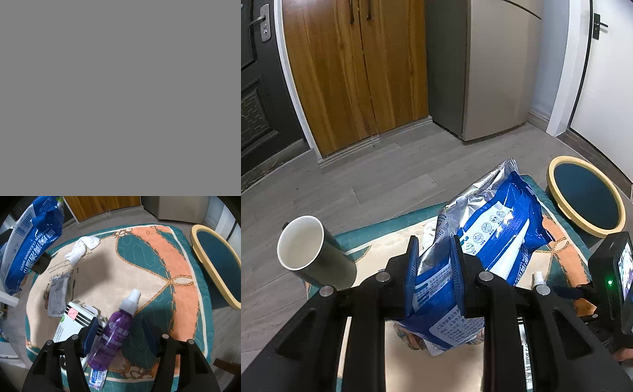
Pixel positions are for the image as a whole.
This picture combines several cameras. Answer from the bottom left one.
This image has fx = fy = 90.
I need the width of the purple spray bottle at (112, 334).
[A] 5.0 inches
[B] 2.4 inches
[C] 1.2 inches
C
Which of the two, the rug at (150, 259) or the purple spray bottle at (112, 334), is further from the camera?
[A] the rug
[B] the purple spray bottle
A
